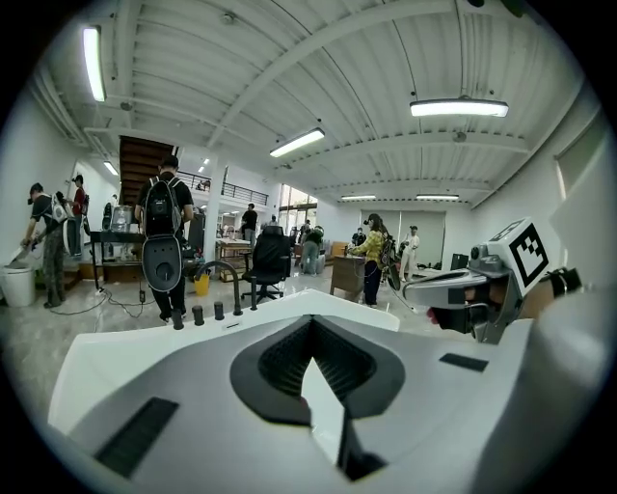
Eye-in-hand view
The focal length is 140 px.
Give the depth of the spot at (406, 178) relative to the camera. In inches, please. 128.8 inches
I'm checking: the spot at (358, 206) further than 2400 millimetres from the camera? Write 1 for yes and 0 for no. 1
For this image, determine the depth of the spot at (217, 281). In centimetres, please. 247.0 centimetres
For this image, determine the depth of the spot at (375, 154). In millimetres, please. 2571 millimetres
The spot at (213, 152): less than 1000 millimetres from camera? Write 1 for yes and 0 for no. 0
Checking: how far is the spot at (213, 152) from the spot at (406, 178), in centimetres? 470.9 centimetres
